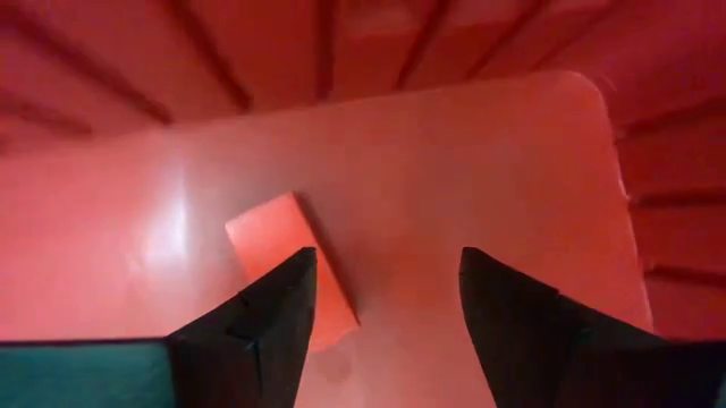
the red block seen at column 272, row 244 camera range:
14.6 centimetres
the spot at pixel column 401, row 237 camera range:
16.4 centimetres
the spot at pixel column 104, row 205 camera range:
15.2 centimetres
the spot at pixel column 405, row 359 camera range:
16.2 centimetres
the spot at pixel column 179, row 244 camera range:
15.4 centimetres
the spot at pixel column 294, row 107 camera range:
15.8 centimetres
